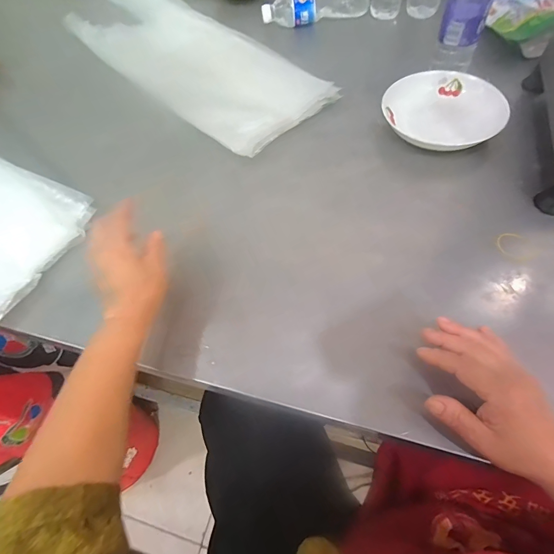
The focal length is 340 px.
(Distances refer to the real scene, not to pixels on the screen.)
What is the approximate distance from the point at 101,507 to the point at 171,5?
38.78 inches

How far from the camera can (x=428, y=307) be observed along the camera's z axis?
0.411m

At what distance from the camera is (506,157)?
521mm

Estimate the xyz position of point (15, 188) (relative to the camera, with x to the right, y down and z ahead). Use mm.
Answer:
(-401, -136, 527)

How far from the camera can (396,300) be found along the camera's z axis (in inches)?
16.54

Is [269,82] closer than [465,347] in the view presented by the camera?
No

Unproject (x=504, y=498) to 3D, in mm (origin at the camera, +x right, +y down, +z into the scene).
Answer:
(260, 253, 392)

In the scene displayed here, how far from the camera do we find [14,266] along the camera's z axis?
452mm

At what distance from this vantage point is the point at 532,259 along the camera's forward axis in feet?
1.404

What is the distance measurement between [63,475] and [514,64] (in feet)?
2.835

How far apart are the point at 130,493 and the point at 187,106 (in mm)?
1053

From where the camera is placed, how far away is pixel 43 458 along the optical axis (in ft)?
0.845

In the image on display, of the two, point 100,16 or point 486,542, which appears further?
point 100,16

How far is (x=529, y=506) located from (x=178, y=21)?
3.445 ft

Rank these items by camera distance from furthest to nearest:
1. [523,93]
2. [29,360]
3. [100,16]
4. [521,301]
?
[100,16] > [29,360] > [523,93] > [521,301]

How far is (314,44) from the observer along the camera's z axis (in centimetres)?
79.5

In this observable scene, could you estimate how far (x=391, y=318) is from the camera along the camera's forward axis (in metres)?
0.410

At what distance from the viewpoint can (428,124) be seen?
556mm

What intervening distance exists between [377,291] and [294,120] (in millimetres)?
338

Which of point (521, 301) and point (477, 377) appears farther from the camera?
point (521, 301)

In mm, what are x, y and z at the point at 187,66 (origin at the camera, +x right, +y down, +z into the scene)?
(-172, -403, 658)

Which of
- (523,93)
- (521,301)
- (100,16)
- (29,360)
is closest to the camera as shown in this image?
(521,301)

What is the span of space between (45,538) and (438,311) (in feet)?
1.336
